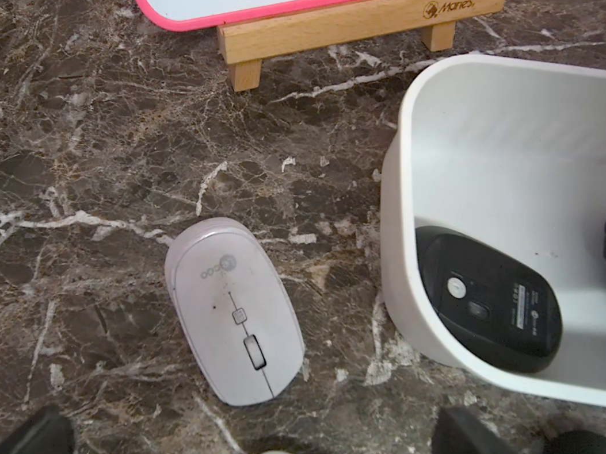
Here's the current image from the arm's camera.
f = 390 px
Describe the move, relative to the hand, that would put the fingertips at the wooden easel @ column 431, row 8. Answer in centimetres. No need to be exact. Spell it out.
Right: eleven centimetres, then up: eight centimetres, then forward: twenty-one centimetres
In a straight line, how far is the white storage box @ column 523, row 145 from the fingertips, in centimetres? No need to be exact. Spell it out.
Twenty-seven centimetres
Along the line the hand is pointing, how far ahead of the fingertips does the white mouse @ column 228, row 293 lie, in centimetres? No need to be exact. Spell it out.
Ten centimetres
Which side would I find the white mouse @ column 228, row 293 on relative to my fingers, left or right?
Left
